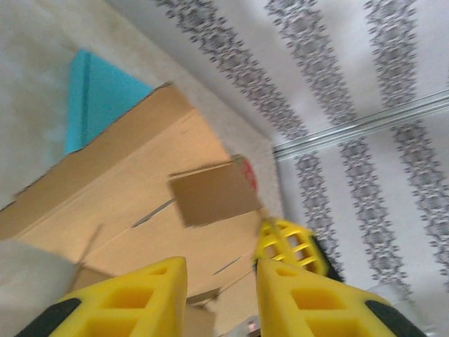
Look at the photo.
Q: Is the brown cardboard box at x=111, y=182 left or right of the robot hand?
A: From what I can see, left.
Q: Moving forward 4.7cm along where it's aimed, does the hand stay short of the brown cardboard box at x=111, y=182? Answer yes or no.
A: yes
